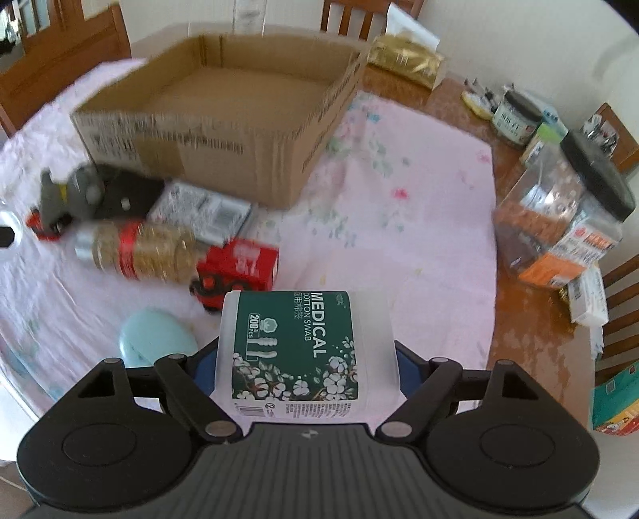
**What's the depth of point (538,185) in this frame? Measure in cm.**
Its depth is about 22.9 centimeters.

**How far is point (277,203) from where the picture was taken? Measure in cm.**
Point (277,203) sits about 23.4 centimeters away.

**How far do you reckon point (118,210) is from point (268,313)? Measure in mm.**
I get 196 millimeters.

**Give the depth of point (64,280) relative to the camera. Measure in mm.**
About 197 millimeters.

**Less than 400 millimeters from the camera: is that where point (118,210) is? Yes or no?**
yes

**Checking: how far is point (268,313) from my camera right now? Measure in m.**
Approximately 0.121 meters.

